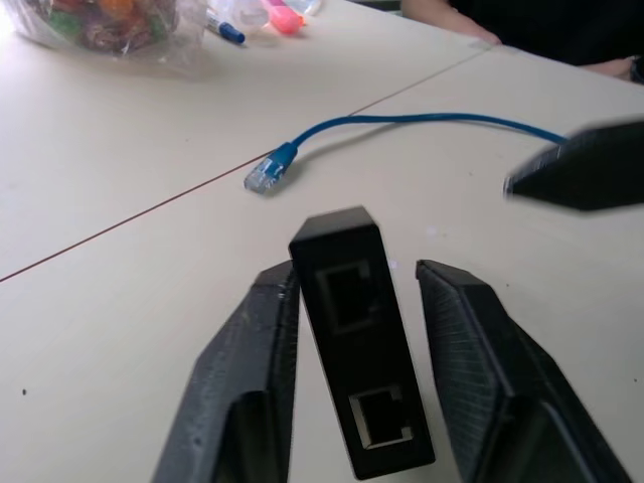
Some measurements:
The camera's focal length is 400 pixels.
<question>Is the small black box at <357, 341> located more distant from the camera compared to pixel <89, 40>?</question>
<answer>No</answer>
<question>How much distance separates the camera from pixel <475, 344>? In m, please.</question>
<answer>Close to 0.067 m.</answer>
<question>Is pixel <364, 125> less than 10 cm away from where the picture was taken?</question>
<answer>No</answer>
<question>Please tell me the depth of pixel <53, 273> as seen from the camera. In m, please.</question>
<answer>Close to 0.170 m.</answer>
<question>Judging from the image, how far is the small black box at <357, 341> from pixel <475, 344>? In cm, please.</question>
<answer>It comes to 3.0 cm.</answer>
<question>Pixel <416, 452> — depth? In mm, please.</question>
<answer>I'd say 92 mm.</answer>
